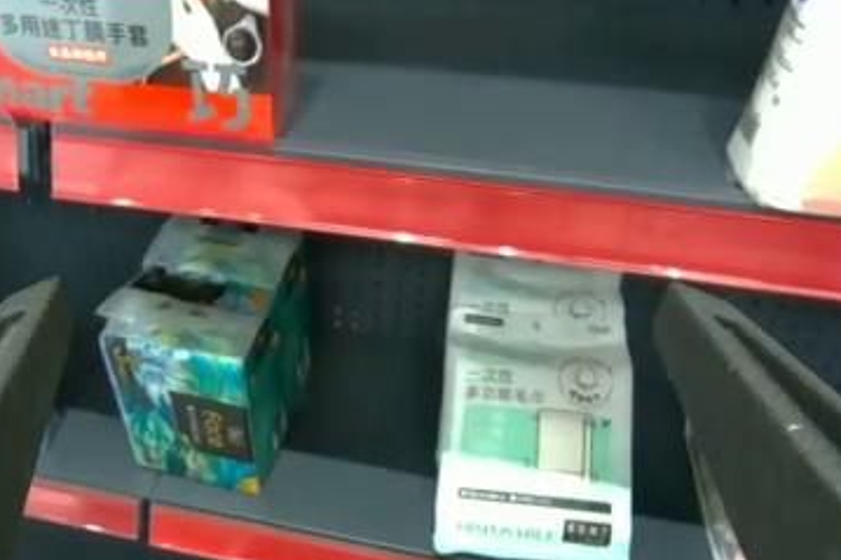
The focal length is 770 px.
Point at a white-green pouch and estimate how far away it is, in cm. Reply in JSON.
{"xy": [537, 401], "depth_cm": 68.8}
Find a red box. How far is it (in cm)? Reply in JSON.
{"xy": [101, 15], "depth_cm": 41.9}
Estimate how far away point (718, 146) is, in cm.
45.5
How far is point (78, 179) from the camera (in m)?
0.466
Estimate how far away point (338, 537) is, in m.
0.682
